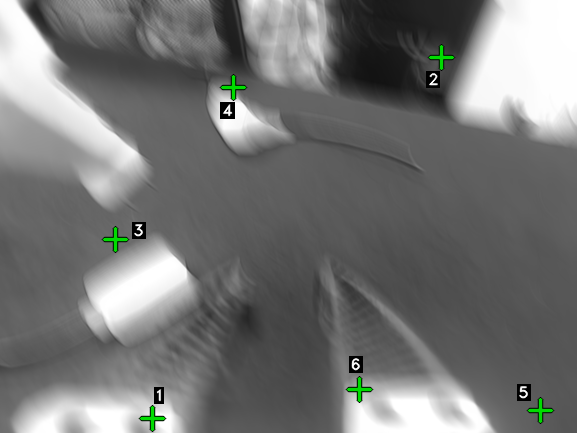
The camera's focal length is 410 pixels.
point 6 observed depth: 8.5 cm
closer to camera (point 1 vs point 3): point 1
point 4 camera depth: 40.8 cm
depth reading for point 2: 156.7 cm
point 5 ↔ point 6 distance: 16.9 cm
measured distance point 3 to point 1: 20.3 cm
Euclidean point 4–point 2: 140.9 cm
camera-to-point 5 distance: 19.9 cm
